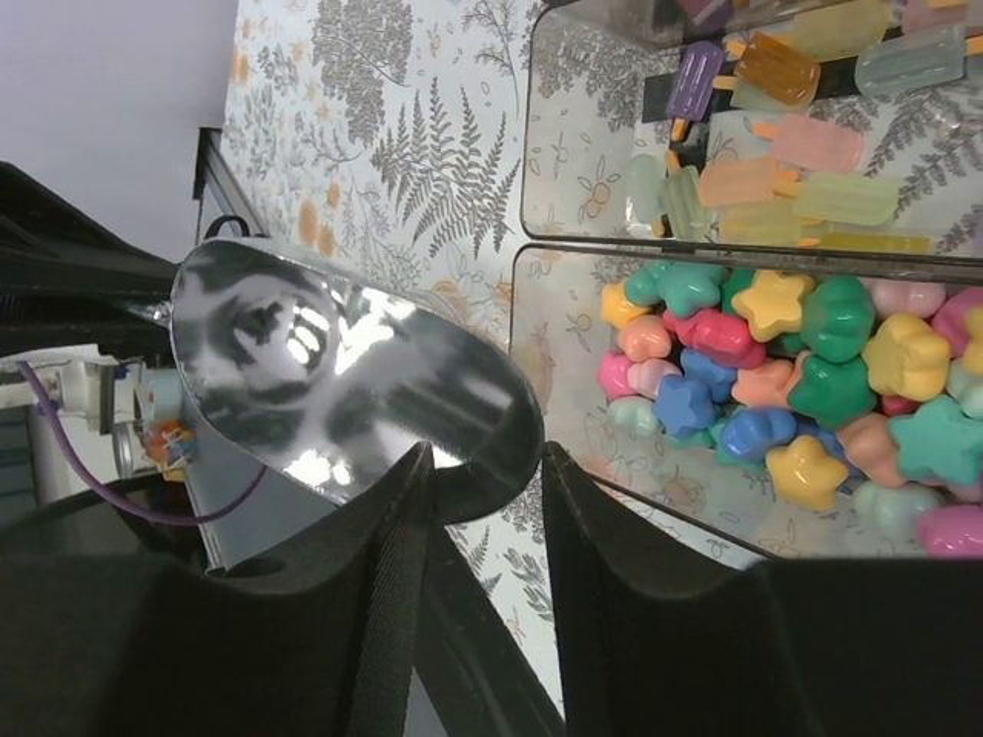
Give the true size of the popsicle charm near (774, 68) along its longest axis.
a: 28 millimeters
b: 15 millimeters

a

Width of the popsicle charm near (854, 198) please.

16 millimeters.

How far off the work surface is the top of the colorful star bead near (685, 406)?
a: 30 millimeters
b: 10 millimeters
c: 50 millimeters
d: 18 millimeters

a

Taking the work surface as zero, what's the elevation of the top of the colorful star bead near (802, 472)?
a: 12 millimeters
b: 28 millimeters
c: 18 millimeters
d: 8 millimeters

b

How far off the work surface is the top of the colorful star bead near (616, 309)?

16 millimeters.

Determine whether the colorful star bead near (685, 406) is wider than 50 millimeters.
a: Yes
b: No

b

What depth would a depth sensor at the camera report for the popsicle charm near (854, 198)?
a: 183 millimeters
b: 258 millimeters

a

